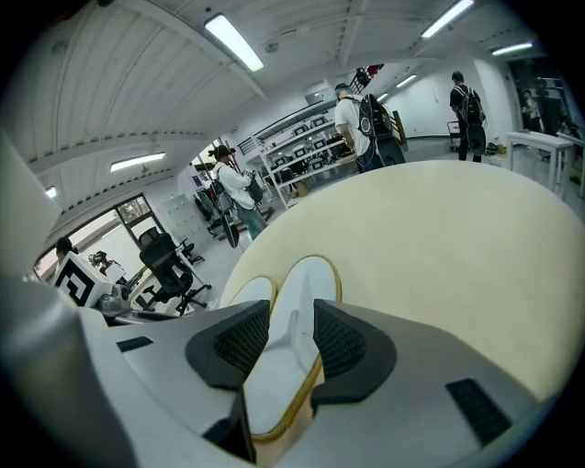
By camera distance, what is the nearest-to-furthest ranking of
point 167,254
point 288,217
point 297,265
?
point 297,265, point 288,217, point 167,254

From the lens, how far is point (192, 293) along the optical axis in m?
1.59

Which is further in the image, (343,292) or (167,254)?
(167,254)

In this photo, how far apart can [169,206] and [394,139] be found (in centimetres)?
496.4

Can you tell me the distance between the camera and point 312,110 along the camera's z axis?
2.29m

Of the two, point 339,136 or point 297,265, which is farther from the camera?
point 339,136

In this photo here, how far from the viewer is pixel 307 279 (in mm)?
221

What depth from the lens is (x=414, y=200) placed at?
11.54 inches

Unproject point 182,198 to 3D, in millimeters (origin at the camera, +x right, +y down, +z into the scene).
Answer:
(-3406, -1105, 3541)

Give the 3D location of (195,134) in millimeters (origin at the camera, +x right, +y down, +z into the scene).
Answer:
(-2479, -2539, 2635)

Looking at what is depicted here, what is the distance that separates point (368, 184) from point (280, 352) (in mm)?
613

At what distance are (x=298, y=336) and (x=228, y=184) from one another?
1743 mm

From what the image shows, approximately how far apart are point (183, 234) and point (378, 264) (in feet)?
14.92

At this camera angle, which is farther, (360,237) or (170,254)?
(170,254)

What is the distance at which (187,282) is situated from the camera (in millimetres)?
1444

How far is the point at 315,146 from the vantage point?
270.7cm

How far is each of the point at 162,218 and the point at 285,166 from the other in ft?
12.26

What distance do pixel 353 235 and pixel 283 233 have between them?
23.7cm

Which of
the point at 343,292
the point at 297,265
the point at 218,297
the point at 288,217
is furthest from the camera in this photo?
the point at 218,297

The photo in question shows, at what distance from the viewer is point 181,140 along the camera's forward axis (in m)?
2.26

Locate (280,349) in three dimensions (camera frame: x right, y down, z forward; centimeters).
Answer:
(-1.4, 14.0, 14.0)

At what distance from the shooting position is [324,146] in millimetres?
2614

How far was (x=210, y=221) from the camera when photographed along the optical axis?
4.72m
